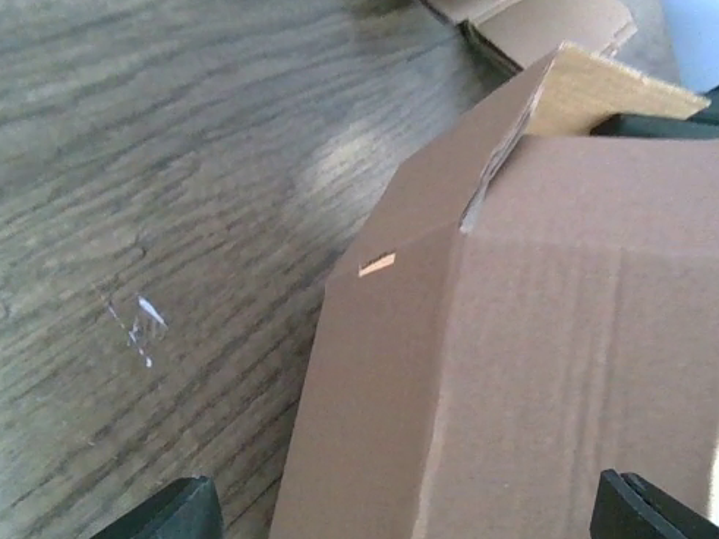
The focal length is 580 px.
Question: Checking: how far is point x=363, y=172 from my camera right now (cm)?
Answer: Maybe 27.8 centimeters.

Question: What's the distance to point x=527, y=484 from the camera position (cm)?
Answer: Close to 11.1 centimeters.

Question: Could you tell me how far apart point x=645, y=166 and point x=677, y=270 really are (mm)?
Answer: ~32 millimeters

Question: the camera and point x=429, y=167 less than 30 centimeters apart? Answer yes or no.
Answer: Yes.

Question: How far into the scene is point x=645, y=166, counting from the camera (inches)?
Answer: 5.3 inches.

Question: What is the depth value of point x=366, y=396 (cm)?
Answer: Around 15.4 centimeters.

